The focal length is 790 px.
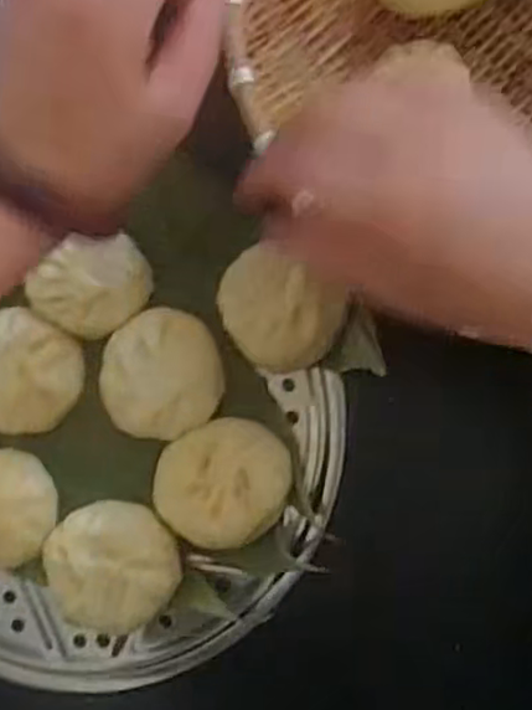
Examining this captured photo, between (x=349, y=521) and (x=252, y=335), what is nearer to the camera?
(x=252, y=335)

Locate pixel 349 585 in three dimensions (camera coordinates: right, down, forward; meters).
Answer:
(0.059, 0.164, 0.557)

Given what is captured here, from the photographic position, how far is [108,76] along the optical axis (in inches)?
10.74

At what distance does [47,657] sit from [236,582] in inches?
4.90

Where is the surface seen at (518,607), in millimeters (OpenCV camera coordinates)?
(156, 156, 477)

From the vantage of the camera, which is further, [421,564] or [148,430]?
[421,564]

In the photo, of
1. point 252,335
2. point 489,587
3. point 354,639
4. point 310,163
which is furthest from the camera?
point 354,639

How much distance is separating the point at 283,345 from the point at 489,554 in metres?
0.195

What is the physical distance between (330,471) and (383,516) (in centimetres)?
10.0

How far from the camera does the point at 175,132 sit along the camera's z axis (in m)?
0.298

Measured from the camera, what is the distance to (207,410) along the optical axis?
0.453 m

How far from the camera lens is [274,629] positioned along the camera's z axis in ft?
1.873

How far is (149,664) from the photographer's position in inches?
18.68

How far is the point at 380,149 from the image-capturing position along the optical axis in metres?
0.285

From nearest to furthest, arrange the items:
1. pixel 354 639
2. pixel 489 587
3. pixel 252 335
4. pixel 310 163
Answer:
1. pixel 310 163
2. pixel 252 335
3. pixel 489 587
4. pixel 354 639

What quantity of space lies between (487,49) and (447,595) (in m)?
0.345

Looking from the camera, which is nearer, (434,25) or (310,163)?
(310,163)

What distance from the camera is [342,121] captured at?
0.971ft

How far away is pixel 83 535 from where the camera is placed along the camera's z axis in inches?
17.26

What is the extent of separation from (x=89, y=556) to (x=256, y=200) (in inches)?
8.68

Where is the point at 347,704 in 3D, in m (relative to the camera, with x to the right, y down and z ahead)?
(0.057, 0.242, 0.538)

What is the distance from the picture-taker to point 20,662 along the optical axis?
478mm
